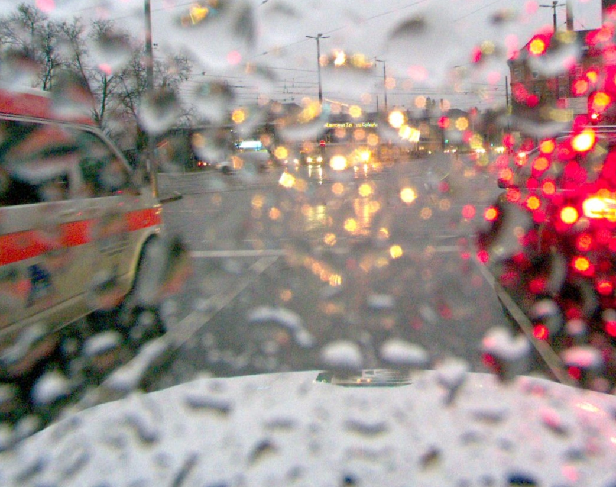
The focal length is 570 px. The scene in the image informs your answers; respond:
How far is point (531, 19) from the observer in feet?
40.4

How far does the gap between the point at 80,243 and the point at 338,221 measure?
184 ft

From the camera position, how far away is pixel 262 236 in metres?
11.0

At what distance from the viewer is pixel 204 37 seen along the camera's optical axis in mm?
12983

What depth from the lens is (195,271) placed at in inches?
310

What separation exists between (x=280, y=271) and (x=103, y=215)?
3073mm

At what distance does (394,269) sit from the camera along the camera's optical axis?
7640mm

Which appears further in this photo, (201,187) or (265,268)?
(201,187)

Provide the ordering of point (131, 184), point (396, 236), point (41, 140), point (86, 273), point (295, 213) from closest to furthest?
1. point (41, 140)
2. point (86, 273)
3. point (131, 184)
4. point (396, 236)
5. point (295, 213)

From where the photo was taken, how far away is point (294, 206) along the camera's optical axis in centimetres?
6070

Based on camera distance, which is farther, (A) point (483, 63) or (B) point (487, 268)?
(A) point (483, 63)

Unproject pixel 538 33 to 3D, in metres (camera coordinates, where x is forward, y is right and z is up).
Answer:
(12.39, 5.39, 4.78)

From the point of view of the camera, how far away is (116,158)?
551 cm

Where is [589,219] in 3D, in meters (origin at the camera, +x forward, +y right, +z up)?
(4.98, 2.54, 0.21)

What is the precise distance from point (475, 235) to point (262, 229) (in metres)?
4.28

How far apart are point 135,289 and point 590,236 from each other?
14.4ft

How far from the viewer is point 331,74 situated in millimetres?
58300

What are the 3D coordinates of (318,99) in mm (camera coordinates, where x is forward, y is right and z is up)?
(59139, 1228, 14992)

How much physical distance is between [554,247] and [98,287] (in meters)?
4.00

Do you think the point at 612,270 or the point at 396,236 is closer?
the point at 612,270

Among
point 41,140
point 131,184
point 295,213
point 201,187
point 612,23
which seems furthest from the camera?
point 295,213

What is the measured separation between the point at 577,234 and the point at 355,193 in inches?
2193

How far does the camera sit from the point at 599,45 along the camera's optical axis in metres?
12.0
